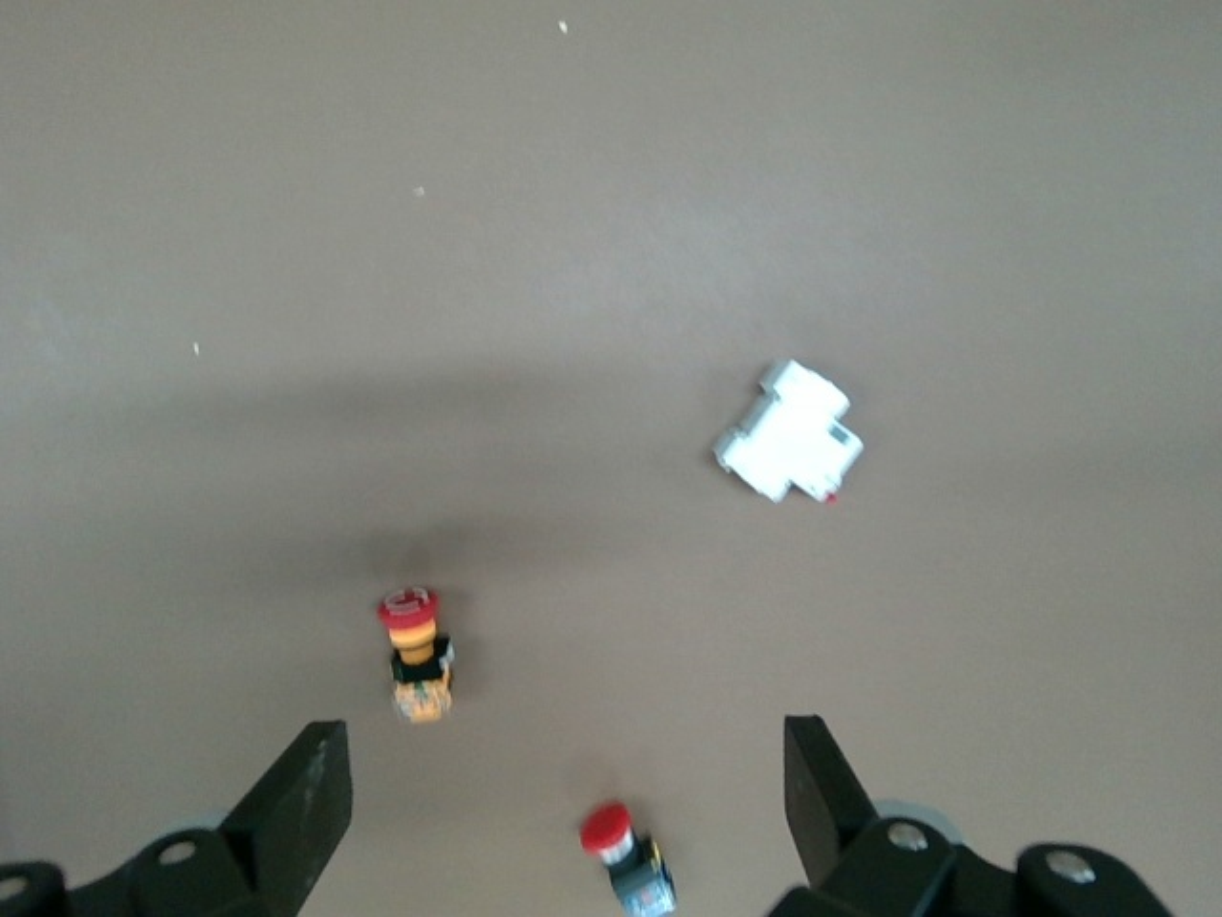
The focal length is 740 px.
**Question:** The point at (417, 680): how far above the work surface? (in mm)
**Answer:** roughly 24 mm

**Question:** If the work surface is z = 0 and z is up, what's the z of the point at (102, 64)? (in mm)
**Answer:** roughly 0 mm

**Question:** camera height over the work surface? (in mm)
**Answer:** roughly 470 mm

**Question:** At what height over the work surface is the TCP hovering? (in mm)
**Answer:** roughly 319 mm

